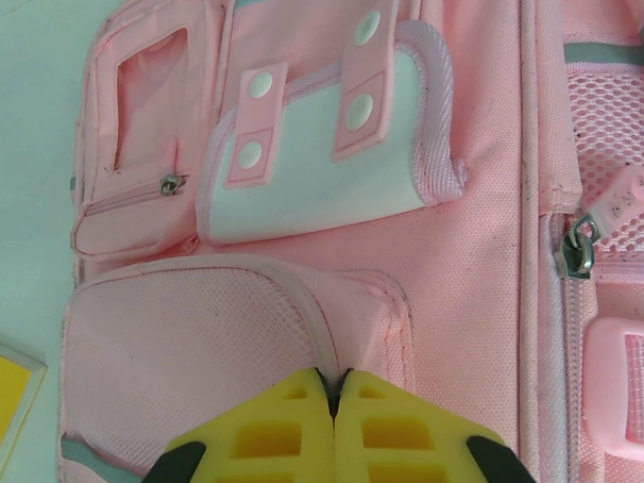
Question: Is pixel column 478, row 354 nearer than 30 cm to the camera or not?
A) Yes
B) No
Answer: A)

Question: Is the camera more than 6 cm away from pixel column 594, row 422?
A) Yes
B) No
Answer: A)

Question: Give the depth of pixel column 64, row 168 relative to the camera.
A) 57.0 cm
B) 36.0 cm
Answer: B)

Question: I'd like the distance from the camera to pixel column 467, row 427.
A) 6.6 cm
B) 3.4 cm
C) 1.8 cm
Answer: A)

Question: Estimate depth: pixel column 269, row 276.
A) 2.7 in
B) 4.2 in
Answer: B)

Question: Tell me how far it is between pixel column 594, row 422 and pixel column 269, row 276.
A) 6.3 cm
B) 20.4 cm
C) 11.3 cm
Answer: C)

